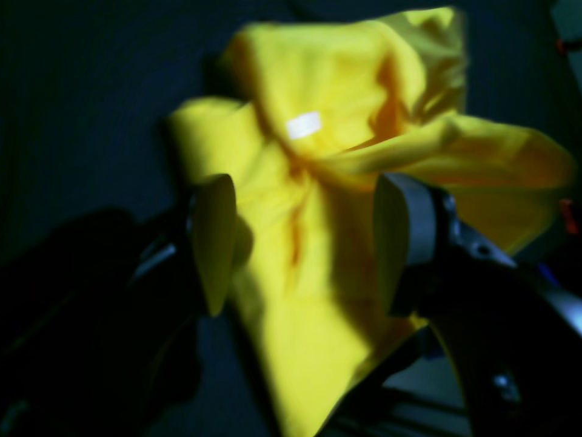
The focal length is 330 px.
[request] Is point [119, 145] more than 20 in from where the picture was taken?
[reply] Nope
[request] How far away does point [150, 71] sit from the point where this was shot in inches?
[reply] The distance between the camera and point [150, 71] comes out to 8.0 in.
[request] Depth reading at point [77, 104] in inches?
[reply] The camera is separated from point [77, 104] by 7.2 in.
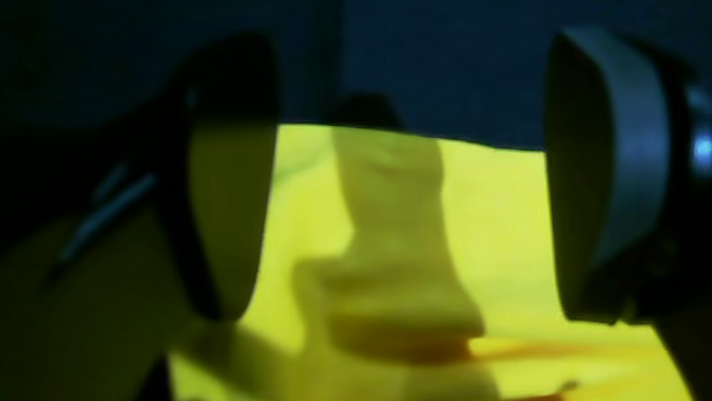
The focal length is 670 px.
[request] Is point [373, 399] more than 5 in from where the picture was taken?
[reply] Yep
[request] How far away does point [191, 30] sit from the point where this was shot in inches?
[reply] The distance between the camera and point [191, 30] comes out to 7.6 in.
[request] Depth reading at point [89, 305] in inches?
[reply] The camera is separated from point [89, 305] by 2.9 in.
